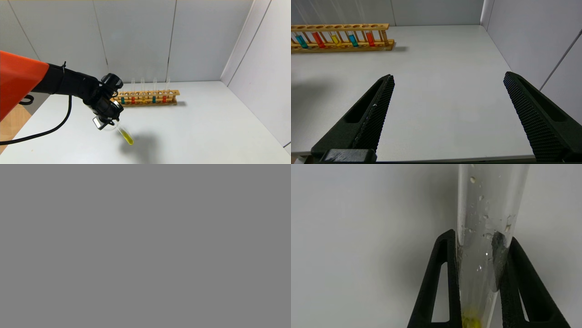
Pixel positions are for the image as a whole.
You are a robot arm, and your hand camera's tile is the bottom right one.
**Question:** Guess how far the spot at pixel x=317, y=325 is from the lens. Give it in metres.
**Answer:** approximately 0.236 metres

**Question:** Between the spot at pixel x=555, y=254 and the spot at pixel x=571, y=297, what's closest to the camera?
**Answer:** the spot at pixel x=555, y=254

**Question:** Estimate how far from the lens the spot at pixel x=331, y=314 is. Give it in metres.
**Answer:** approximately 0.232 metres

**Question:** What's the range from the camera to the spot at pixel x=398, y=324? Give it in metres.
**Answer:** approximately 0.256 metres

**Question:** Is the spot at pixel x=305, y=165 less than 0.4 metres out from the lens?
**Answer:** yes

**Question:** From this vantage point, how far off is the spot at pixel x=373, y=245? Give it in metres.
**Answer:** approximately 0.204 metres

